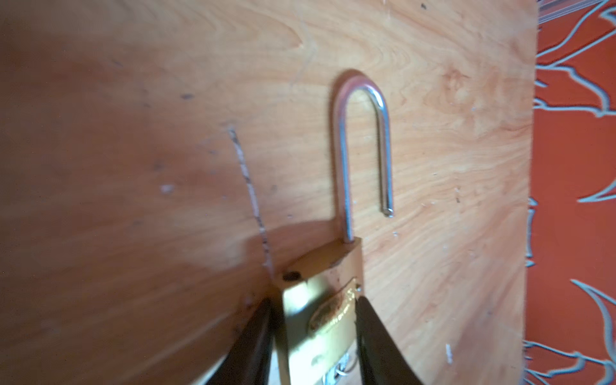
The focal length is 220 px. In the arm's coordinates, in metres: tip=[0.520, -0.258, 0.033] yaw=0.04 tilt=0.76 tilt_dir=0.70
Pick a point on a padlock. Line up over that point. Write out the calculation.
Padlock: pixel (320, 300)
Going straight down, the gripper lands at: (311, 310)
Offset right in the picture ≈ 0.003 m
Offset up in the picture ≈ 0.004 m
Picture right, in the arm's axes = (cos(yaw), sin(yaw)) = (cos(0.04), sin(0.04)) = (0.999, 0.040)
Picture up, in the arm's axes = (-sin(yaw), cos(yaw)) = (-0.040, 0.999)
Move = offset right * picture right + offset up * picture up = 0.003 * (0.999, 0.040) + 0.004 * (-0.040, 0.999) = (0.003, 0.004) m
New position = tip + move = (0.520, -0.258) + (0.003, 0.004) = (0.523, -0.254) m
Length of the move = sqrt(0.003^2 + 0.004^2) = 0.005 m
Lined up before the move (within 0.02 m)? 0.005 < 0.02, so yes
